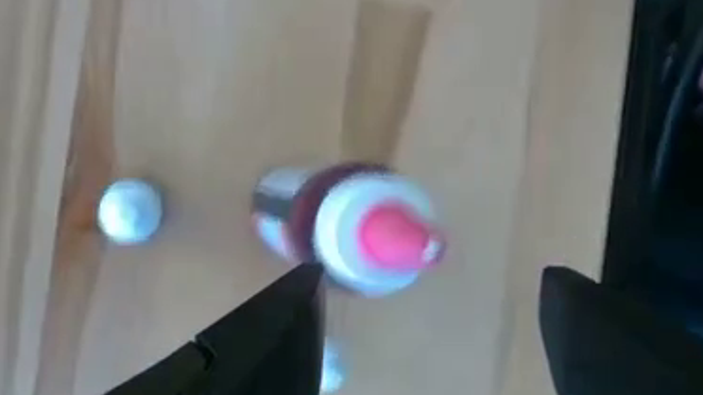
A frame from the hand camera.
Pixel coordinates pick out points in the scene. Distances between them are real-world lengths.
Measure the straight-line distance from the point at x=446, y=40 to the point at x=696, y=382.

20.3 centimeters

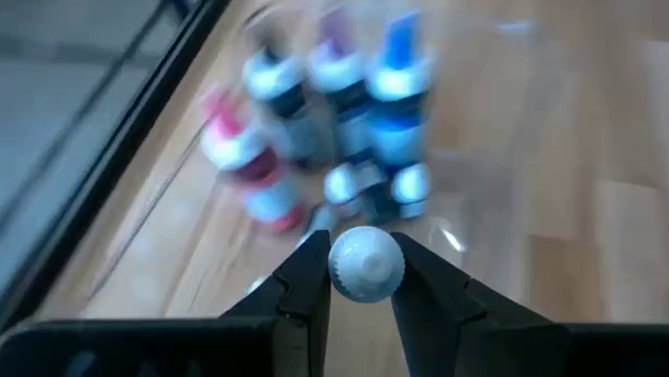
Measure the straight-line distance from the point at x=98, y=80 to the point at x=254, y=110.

193.9 centimeters

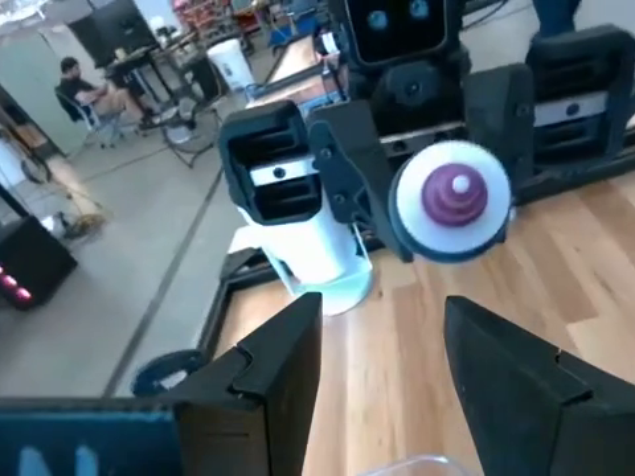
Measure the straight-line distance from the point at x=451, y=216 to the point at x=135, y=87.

561.1 centimeters

